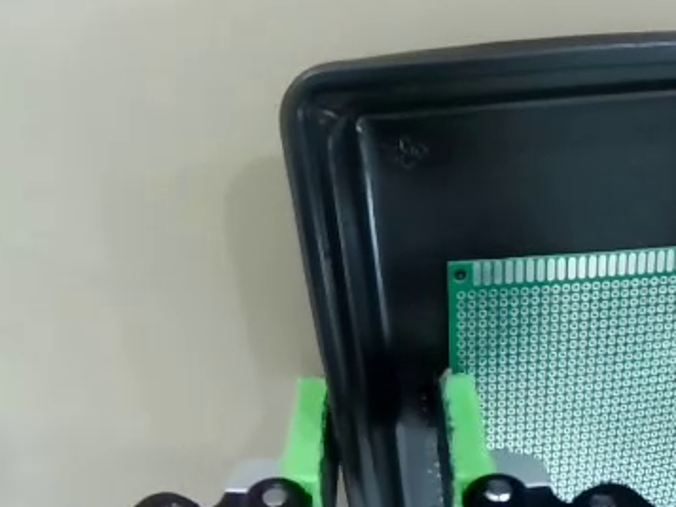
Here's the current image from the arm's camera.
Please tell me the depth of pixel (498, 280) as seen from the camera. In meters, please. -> ~0.155 meters.
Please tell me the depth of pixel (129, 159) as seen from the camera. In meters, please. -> ~0.150 meters.
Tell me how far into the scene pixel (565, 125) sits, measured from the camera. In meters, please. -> ~0.143 meters.
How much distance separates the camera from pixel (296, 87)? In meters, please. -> ~0.113 meters.
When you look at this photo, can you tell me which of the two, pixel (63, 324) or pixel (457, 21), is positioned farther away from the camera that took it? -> Pixel (63, 324).
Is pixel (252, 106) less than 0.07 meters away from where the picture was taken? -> No.
